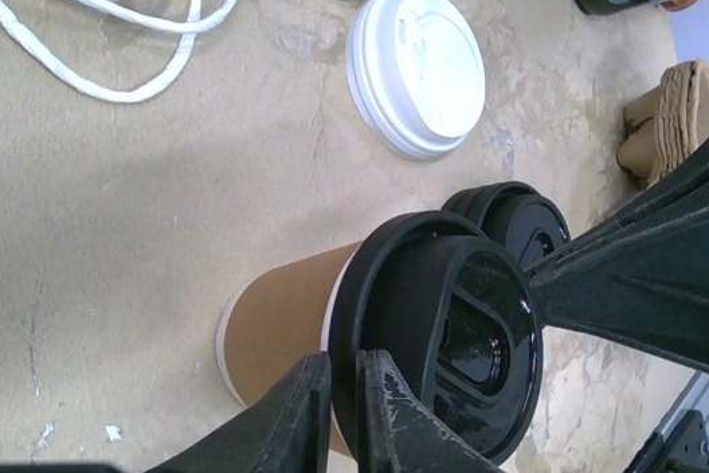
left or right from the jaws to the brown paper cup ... Left.
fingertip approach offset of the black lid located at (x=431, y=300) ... 1.4 centimeters.
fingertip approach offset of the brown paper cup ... 3.6 centimeters.
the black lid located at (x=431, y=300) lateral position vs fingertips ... Right 2.2 centimeters.
